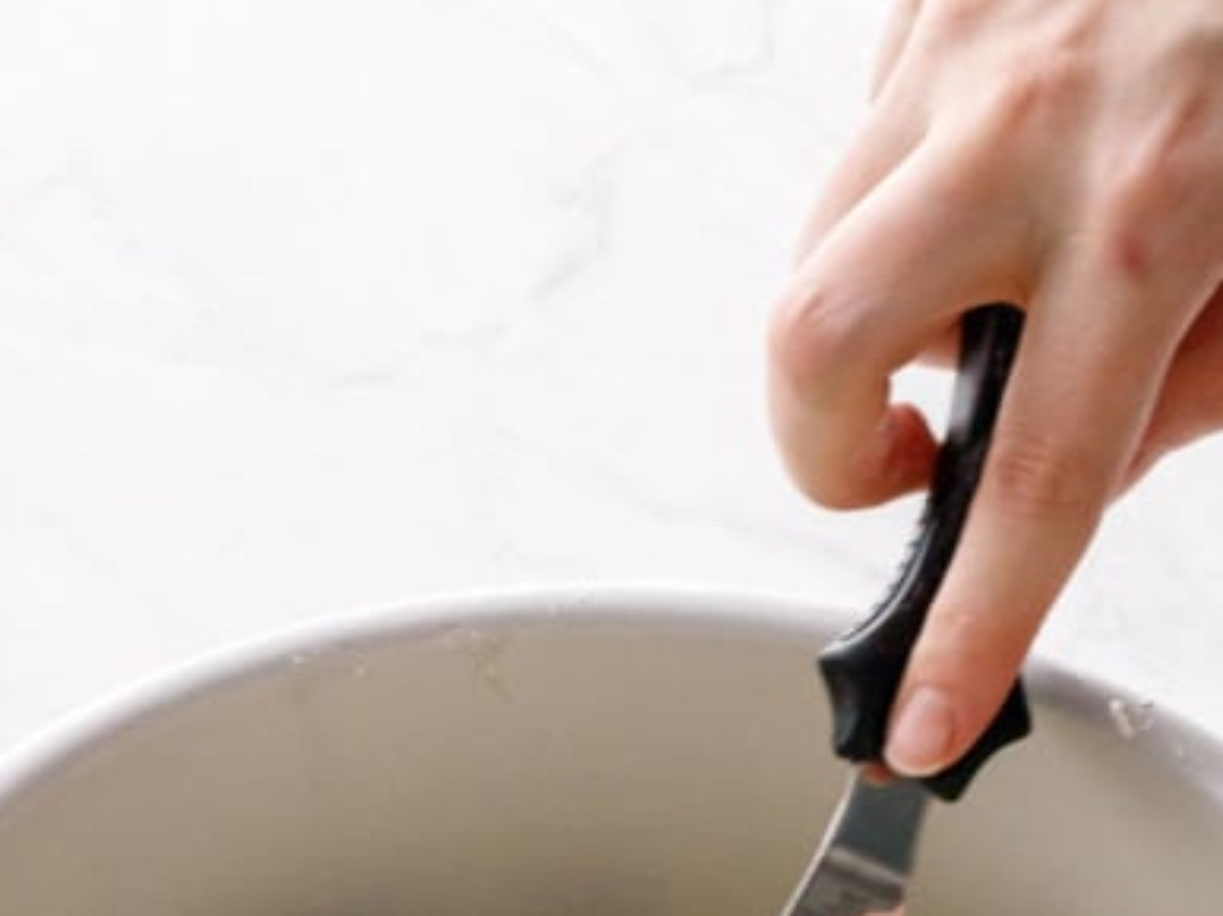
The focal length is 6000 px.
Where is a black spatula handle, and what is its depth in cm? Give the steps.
Pixel: (927, 563)
Endpoints: (876, 753), (997, 304)
Span in pixels = √((997 - 876)² + (753 - 304)²) = 465 px
Actual span ≈ 6.4 cm
Distance from the camera = focal length · actual span / span in pixels = 6000 · 6.4 / 465 = 82.6 cm
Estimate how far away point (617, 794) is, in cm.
97.1
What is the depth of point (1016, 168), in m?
0.811
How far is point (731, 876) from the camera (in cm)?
98.4
